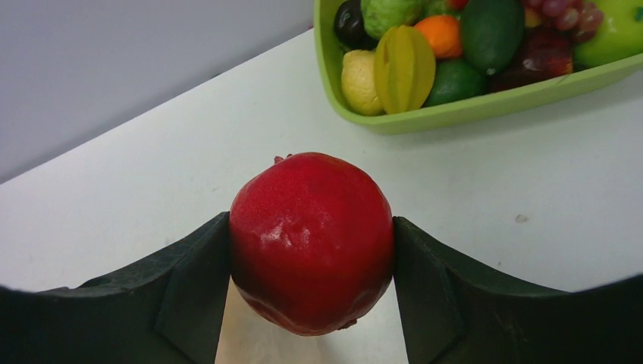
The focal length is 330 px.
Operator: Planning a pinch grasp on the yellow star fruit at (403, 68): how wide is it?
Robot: 6.4 cm, roughly.
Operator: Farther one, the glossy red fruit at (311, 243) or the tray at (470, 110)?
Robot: the tray
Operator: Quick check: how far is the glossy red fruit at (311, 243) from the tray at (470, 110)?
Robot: Estimated: 28.4 cm.
